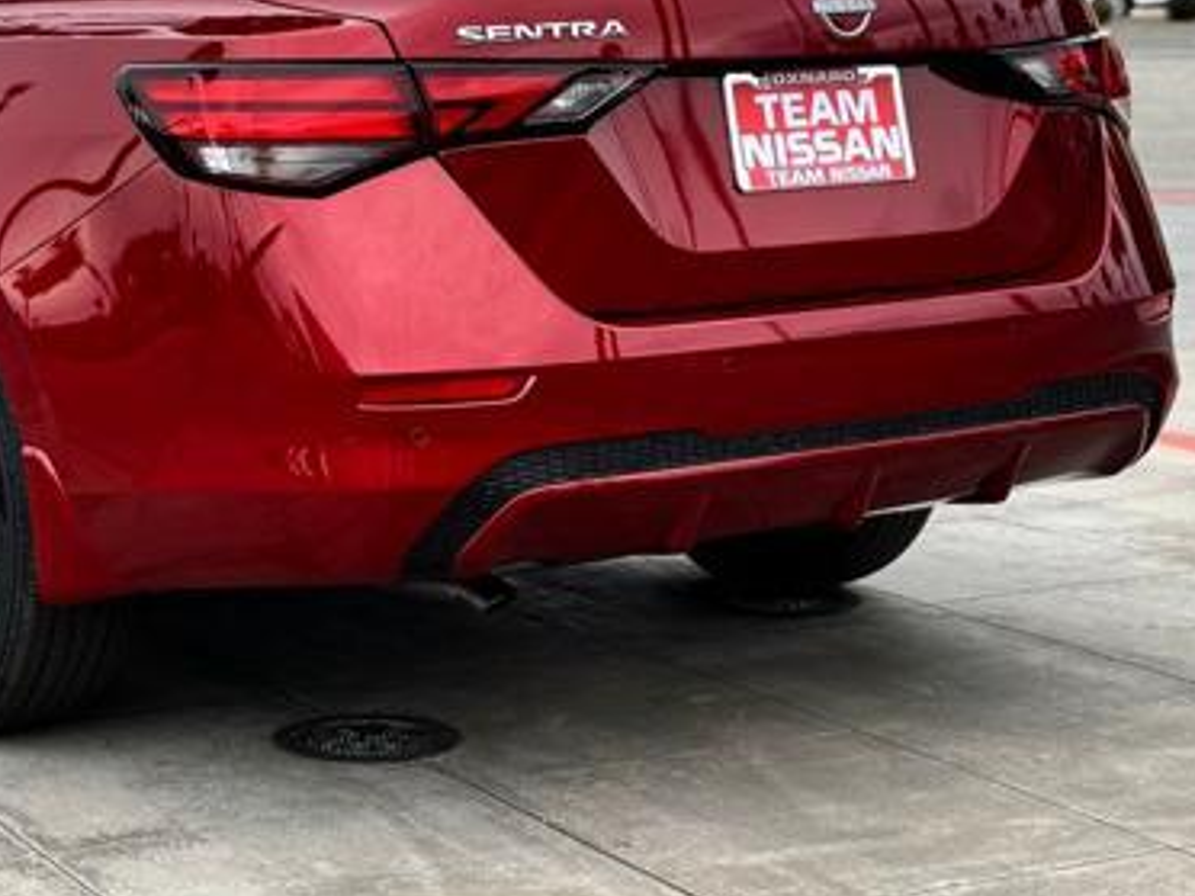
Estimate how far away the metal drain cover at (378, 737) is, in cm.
468.4
